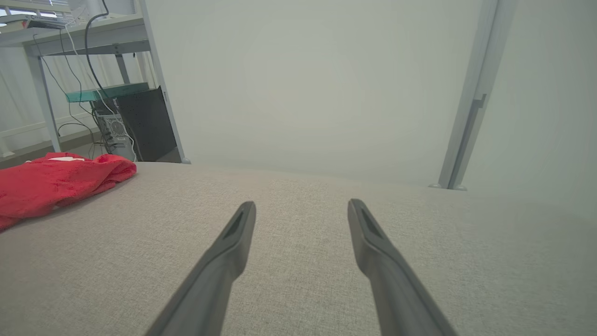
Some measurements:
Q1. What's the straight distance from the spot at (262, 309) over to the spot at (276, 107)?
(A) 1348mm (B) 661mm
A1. (B) 661mm

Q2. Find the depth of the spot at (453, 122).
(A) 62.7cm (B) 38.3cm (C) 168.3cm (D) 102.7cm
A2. (A) 62.7cm

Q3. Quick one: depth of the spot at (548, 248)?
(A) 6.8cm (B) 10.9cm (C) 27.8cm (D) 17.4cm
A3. (C) 27.8cm

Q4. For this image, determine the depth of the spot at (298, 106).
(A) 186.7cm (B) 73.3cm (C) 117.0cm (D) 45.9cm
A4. (B) 73.3cm

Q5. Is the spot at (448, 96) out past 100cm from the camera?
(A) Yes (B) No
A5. (B) No

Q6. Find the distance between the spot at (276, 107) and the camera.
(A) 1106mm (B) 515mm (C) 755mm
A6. (C) 755mm

